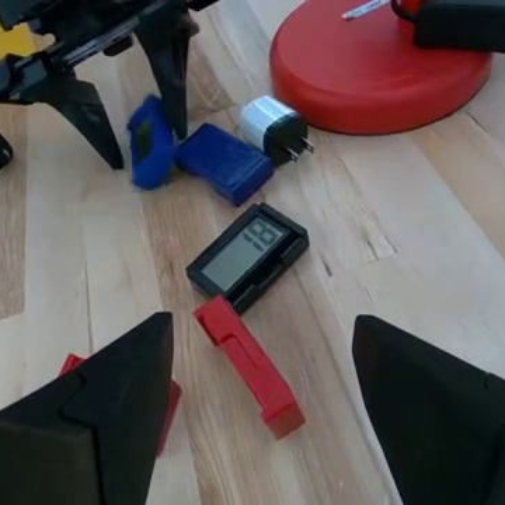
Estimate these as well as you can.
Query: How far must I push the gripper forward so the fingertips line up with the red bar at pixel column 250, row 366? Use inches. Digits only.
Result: 2.7
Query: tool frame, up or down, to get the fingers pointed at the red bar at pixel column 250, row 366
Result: down
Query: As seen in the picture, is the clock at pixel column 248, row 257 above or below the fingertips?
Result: above
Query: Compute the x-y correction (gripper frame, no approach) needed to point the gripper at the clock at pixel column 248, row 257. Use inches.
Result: right by 0.1, then down by 1.3
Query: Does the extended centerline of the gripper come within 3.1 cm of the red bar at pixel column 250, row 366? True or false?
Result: false
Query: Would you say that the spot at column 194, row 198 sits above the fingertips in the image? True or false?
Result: true
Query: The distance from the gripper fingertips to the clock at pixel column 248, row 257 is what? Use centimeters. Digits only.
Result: 14.2
